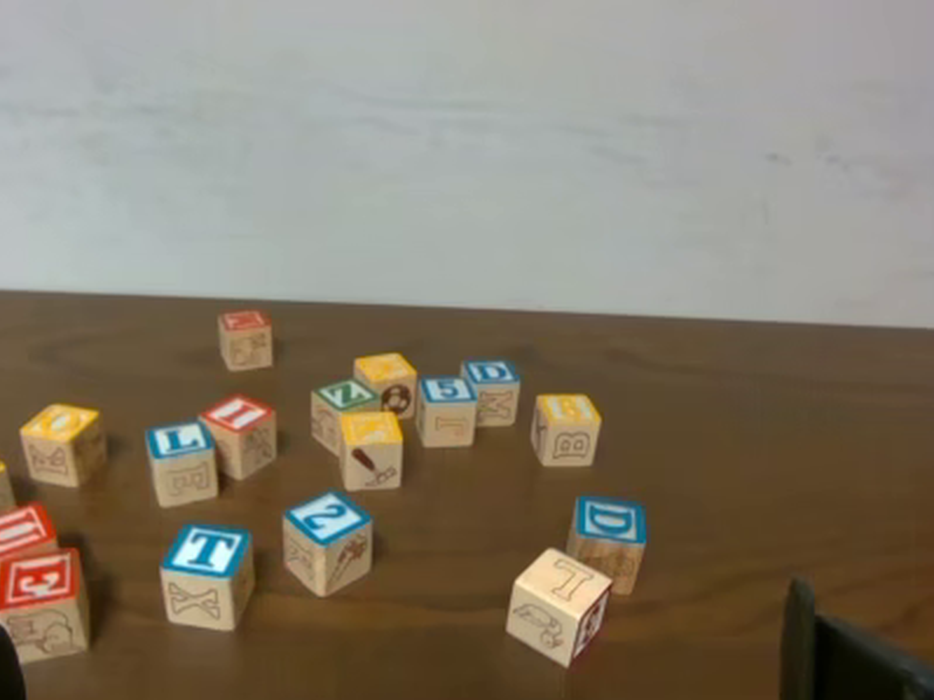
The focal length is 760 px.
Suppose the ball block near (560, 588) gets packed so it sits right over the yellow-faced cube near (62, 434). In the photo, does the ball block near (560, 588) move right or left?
left

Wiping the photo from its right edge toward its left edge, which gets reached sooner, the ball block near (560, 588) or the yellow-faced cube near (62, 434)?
the ball block

